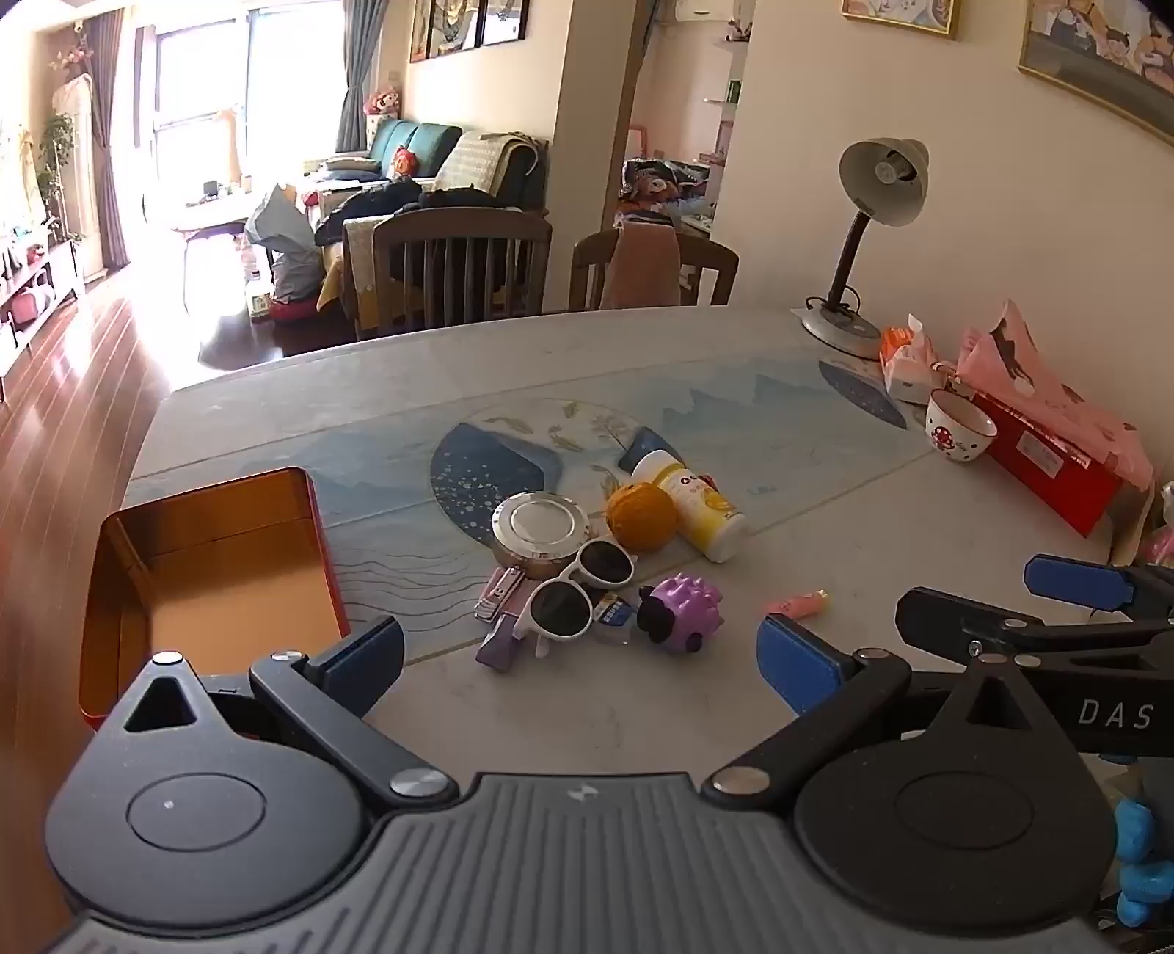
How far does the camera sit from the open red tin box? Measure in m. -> Roughly 0.352 m.
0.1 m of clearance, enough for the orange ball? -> Yes.
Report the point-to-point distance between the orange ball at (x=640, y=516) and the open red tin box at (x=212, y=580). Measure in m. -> Roughly 0.339 m.
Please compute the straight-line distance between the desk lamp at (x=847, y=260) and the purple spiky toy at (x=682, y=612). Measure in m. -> Roughly 0.829 m.
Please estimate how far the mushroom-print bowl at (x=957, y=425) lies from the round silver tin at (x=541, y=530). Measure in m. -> Roughly 0.549 m.
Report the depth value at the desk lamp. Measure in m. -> Roughly 0.854 m.
